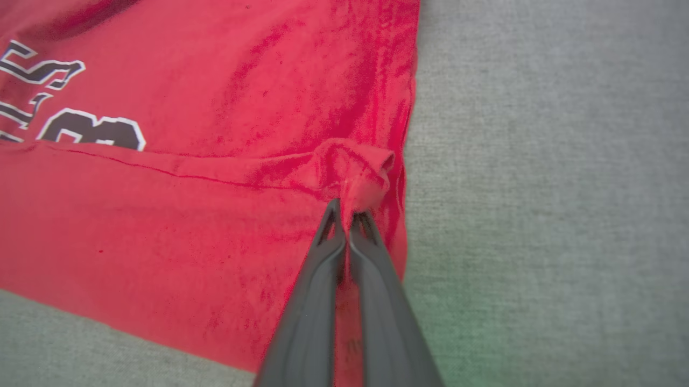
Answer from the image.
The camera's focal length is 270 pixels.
how far away is pixel (248, 133) from the camera in this shot Somewhere near 5.1 inches.
Distance, pixel (64, 306) to pixel (248, 133)? ~5.0 inches
How far does pixel (138, 173) lie from the point of view of this shot? It's roughly 5.1 inches from the lens.
Need to know the nearer one: pixel (236, 225) or pixel (213, 91). Going with pixel (236, 225).
please estimate depth for pixel (569, 51) Maybe 4.9 inches.
